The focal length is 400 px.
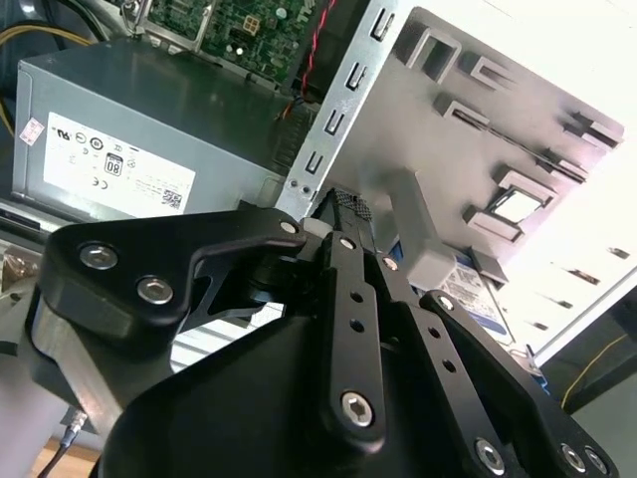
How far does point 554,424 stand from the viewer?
0.284 feet

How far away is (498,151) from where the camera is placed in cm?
35.1

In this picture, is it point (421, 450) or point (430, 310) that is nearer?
point (421, 450)

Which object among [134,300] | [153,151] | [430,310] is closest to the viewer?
[134,300]

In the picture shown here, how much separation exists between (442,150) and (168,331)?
328mm

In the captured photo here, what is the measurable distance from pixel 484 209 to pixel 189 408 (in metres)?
0.372

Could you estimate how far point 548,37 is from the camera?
30.8 centimetres

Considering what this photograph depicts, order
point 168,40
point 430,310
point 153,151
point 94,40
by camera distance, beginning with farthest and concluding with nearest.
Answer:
point 94,40
point 168,40
point 153,151
point 430,310

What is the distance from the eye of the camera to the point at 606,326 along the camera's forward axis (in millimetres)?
1557

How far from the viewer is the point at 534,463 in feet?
0.267

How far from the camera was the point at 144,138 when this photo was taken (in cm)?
20.2

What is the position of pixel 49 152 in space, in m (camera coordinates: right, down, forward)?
(-0.143, -0.044, 0.208)

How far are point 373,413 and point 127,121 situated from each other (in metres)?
0.190

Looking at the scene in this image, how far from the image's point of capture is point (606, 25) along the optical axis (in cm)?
30.3

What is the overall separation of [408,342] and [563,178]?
1.046ft

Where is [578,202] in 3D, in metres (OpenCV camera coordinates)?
(0.257, -0.033, 0.383)

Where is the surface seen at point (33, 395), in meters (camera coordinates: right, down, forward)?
(-0.272, 0.154, 0.374)

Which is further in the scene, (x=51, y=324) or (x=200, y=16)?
(x=200, y=16)

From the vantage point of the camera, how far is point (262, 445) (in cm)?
6.1

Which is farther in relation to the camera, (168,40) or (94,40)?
(94,40)

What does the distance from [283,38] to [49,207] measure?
7.90 inches

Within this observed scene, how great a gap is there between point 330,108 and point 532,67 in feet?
0.781

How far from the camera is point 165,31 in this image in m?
0.284
